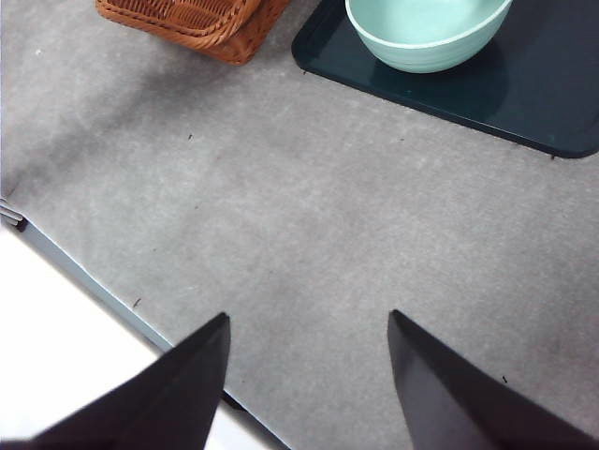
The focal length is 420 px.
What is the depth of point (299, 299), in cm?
30.5
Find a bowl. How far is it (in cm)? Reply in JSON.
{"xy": [425, 33], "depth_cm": 35.3}
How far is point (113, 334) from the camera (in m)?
0.340
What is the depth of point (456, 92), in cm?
32.6
